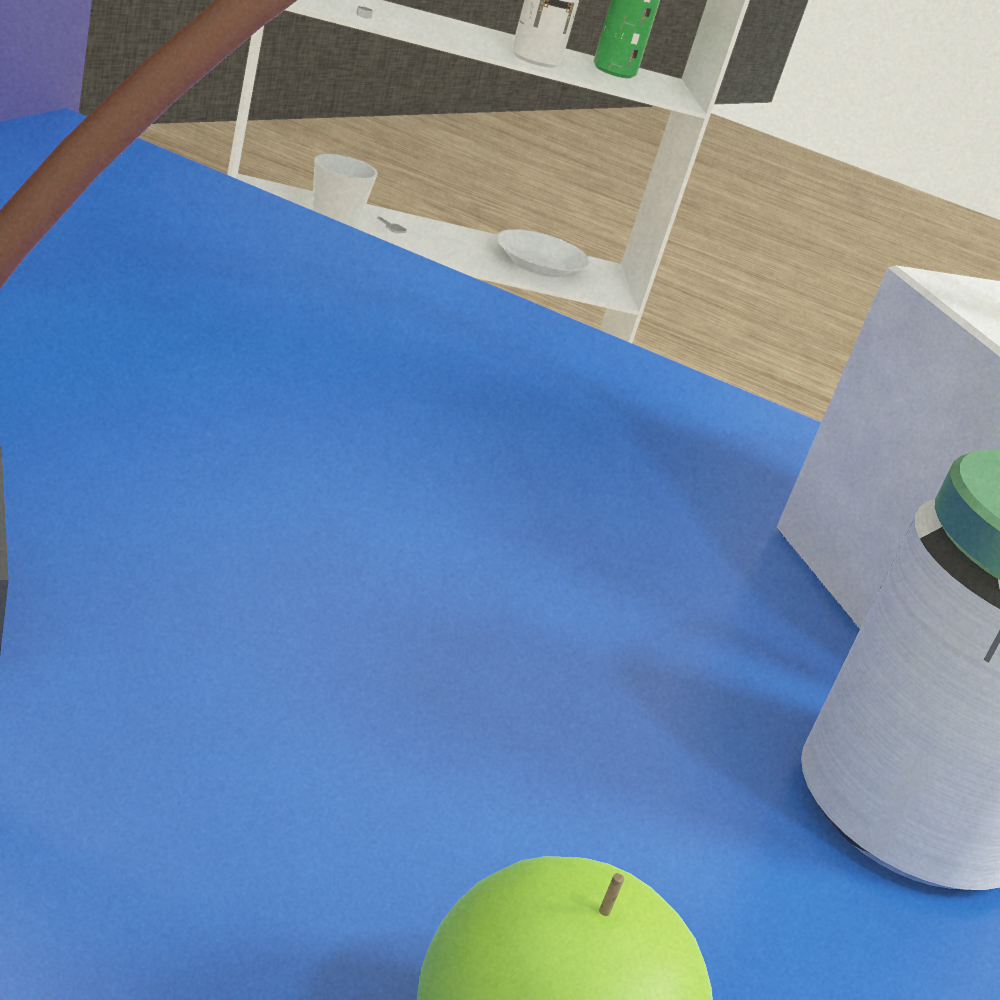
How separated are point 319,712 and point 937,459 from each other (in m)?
0.244

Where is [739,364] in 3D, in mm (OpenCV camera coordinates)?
(489, -276, 2857)

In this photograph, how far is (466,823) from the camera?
15.59 inches

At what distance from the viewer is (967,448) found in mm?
495

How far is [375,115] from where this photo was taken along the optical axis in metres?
3.699

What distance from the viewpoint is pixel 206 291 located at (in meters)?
0.656

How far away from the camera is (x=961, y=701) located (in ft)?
1.287

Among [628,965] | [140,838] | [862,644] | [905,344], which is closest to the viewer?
[628,965]

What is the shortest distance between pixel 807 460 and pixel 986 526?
0.664 feet

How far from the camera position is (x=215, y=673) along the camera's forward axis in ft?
1.387

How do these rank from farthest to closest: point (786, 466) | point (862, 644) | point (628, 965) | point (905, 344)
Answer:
1. point (786, 466)
2. point (905, 344)
3. point (862, 644)
4. point (628, 965)

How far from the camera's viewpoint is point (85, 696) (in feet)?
1.309

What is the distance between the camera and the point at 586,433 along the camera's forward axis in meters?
0.634

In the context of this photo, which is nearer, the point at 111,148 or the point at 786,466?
the point at 111,148

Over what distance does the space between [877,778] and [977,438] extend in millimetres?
140

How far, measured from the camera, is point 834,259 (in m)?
3.691

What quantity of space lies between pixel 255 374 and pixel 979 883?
34.8 centimetres

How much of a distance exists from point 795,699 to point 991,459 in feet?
0.398

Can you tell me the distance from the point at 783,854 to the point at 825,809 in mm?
23

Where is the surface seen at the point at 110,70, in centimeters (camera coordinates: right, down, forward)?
(-83.8, -92.5, 301.5)

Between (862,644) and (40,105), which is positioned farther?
(40,105)

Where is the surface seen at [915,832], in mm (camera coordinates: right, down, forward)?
(122, 98, 413)
